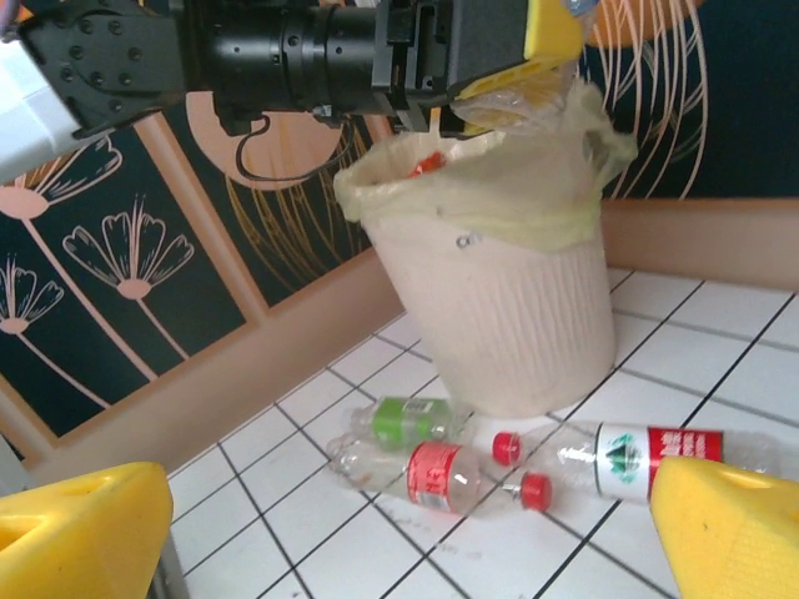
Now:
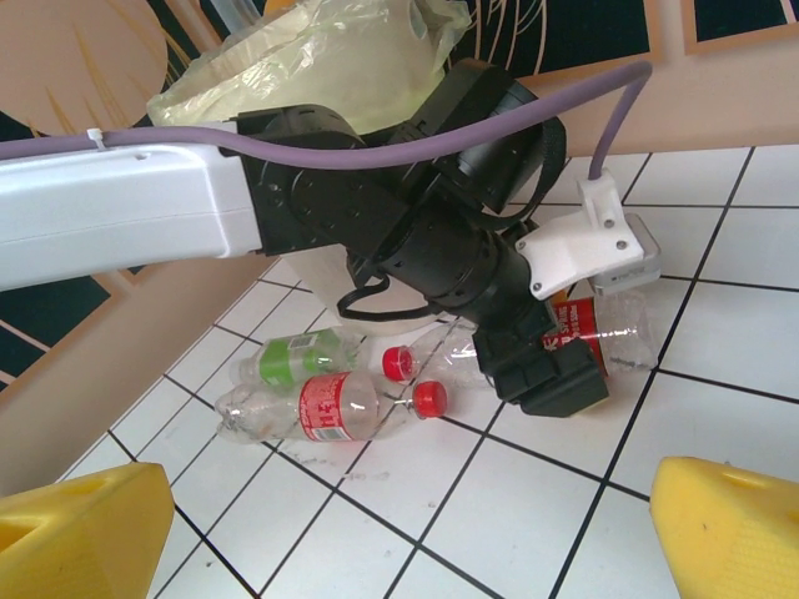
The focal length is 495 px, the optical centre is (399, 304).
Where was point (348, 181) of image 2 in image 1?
moved
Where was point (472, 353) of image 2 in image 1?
[587, 458]
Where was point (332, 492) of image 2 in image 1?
[422, 558]
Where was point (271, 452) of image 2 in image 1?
[367, 502]
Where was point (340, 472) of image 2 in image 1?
[432, 540]
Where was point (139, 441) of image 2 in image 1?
[244, 459]
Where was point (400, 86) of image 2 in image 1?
[563, 201]
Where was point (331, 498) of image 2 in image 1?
[420, 563]
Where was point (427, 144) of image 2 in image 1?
moved
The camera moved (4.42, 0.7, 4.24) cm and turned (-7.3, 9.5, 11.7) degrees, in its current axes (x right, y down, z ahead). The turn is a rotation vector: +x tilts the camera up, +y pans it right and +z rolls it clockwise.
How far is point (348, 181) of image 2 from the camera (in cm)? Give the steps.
Same point in image 1: it moved, so can't triangulate
Depth ~ 22.5 cm
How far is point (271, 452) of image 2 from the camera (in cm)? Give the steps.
Same point in image 1: (367, 502)
Lens distortion: small
Corrected for the turn = (367, 502) rotated by (7.3, -9.5, -11.7) degrees = (321, 446)
Parallax in x = 321 - 271 = 50 px
Pixels from centre = 321 - 399 = -78 px
Depth = (focal length * move right - pixels from centre * move ahead) / parallax = (495 * 4.42 - (-78) * 4.24) / 50 = (2187.9 - (-330.72)) / 50 = 2518.62 / 50 = 50.4 cm
